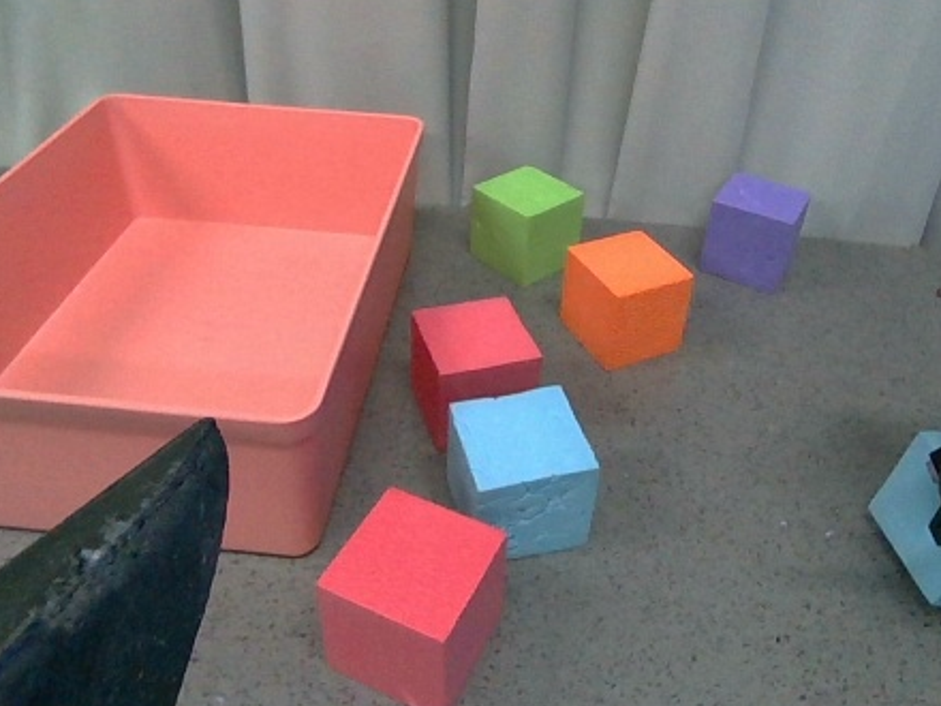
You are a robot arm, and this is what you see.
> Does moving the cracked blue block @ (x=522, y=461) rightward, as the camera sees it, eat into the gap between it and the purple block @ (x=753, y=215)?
yes
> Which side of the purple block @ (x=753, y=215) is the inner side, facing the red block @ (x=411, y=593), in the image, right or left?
left
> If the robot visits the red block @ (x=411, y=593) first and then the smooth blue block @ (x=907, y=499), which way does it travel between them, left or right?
right
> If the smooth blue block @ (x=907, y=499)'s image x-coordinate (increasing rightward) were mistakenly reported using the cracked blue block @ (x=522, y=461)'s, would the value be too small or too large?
too small
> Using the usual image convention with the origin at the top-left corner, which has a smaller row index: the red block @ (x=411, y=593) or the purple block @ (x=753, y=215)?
the purple block
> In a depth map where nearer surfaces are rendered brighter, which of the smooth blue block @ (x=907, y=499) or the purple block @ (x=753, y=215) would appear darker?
the purple block
